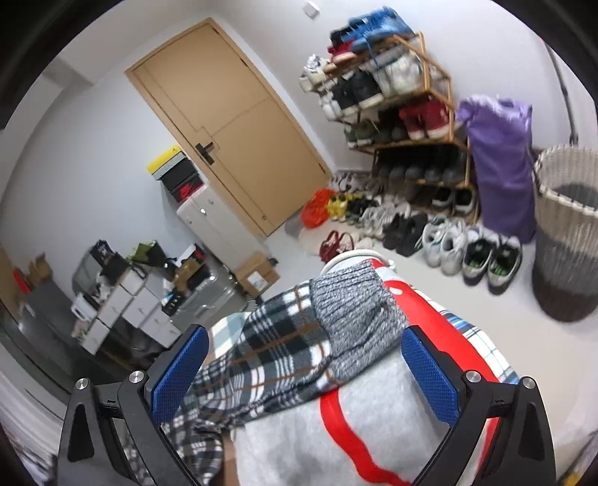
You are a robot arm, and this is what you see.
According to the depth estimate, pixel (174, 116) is 1.35 m from the camera.
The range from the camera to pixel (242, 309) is 1.39 m.
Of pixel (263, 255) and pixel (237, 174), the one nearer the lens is pixel (263, 255).
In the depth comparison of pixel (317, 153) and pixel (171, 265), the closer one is pixel (171, 265).
